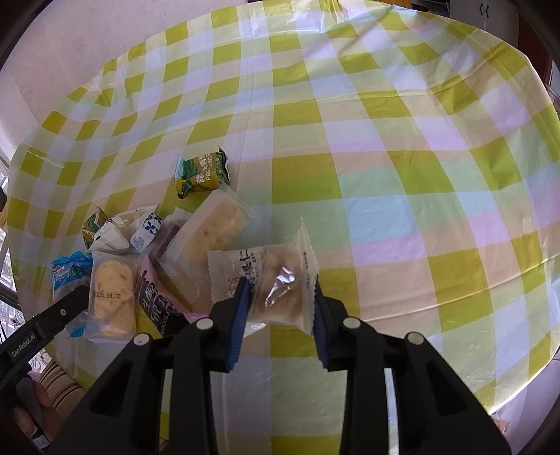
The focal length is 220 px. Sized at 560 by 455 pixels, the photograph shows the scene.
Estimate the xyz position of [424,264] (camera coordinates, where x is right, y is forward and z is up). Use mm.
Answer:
(103, 127, -24)

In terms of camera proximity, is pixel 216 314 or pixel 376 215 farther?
pixel 376 215

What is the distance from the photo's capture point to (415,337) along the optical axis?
64 mm

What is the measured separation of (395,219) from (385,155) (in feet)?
0.24

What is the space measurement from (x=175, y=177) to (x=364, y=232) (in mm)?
172

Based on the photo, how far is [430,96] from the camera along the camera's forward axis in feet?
0.64

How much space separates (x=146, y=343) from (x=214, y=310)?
0.04m

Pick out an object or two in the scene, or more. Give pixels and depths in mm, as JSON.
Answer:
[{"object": "nut pastry", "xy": [270, 280], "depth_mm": 118}]

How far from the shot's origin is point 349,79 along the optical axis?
0.24 meters

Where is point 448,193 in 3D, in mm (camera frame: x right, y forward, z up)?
(153, 149, 33)

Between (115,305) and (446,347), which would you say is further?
(115,305)

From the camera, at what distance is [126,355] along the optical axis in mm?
54

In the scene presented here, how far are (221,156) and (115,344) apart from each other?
19.8cm

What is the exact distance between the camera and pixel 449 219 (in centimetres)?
13.8

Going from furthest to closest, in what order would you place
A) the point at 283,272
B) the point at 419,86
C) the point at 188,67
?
the point at 188,67 → the point at 419,86 → the point at 283,272

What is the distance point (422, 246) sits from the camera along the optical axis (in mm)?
133

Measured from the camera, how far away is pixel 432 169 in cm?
16.3

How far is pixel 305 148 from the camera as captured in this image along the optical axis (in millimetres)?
200
